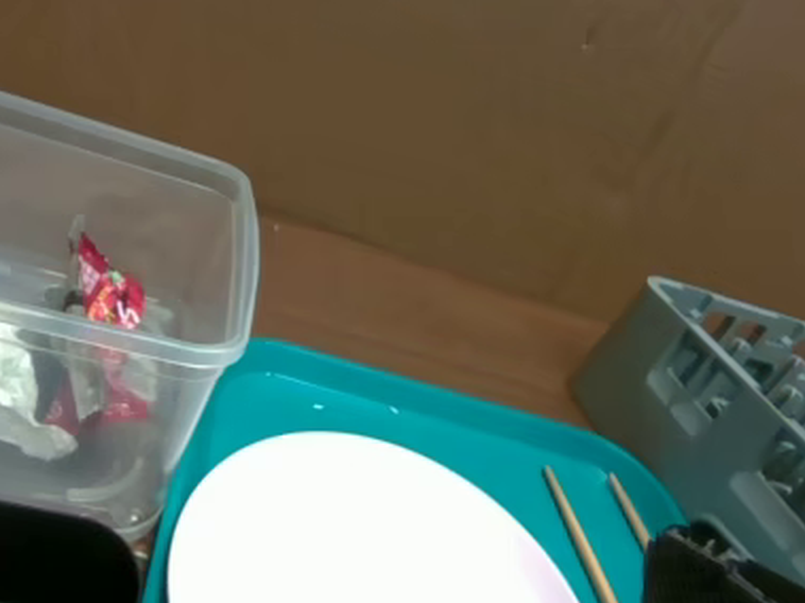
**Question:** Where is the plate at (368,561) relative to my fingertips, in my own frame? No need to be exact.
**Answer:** right by 0.02 meters; down by 0.17 meters; forward by 0.16 meters

